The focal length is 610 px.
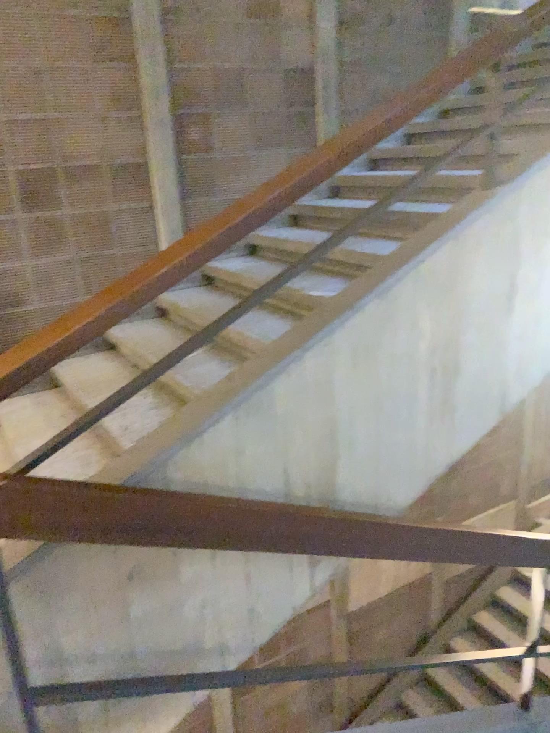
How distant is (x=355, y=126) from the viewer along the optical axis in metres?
1.58

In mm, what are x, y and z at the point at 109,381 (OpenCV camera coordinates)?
(-804, 109, 2969)

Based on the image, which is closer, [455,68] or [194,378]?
[455,68]

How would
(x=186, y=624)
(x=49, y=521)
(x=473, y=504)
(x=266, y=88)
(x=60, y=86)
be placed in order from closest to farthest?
(x=49, y=521) < (x=186, y=624) < (x=473, y=504) < (x=60, y=86) < (x=266, y=88)

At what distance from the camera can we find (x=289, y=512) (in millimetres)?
1582

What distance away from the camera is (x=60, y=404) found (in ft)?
10.5

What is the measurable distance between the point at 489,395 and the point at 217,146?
2.52 meters

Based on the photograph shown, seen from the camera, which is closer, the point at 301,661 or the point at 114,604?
the point at 114,604

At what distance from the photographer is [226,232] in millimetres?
1398

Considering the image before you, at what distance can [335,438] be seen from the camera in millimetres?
1810

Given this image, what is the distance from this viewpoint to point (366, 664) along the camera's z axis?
1850mm

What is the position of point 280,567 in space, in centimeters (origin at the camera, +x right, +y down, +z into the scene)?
(2, 63, 184)

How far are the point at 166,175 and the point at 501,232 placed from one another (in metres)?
2.38

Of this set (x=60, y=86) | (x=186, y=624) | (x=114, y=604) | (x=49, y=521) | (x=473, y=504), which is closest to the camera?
(x=49, y=521)

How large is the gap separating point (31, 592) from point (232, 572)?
1.80 feet

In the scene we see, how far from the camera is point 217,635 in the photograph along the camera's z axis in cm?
176

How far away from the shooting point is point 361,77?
4234mm

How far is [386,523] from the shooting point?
5.83 feet

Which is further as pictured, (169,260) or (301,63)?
(301,63)

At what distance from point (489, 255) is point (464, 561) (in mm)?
967

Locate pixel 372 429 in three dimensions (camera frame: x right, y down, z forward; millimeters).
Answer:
(306, 221, 1889)

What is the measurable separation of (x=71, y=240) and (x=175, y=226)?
0.65m

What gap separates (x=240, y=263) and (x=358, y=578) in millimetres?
2165
